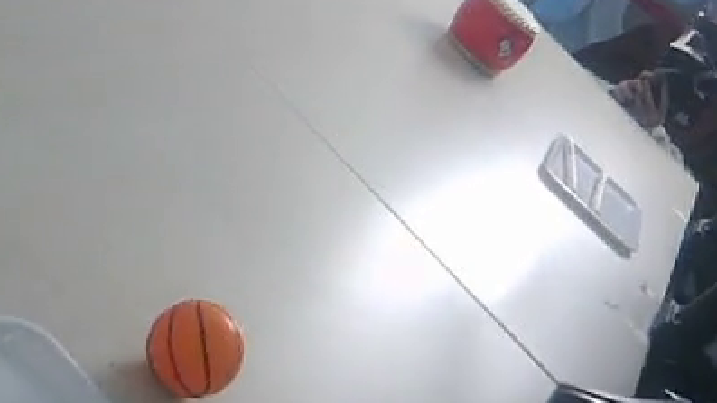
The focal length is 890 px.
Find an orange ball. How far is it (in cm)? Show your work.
Position in the image: (195, 346)
Endpoints: (195, 300), (195, 398)
Size in pixels = 398 − 300 = 98 px
True size ≈ 5.8 cm
Depth = focal length × true size / size in pixels = 890 × 5.8 / 98 = 52.7 cm
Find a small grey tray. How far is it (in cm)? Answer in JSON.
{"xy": [591, 192], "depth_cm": 135.2}
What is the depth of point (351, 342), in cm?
70.0
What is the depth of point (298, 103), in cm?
92.2
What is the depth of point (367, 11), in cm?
126.6
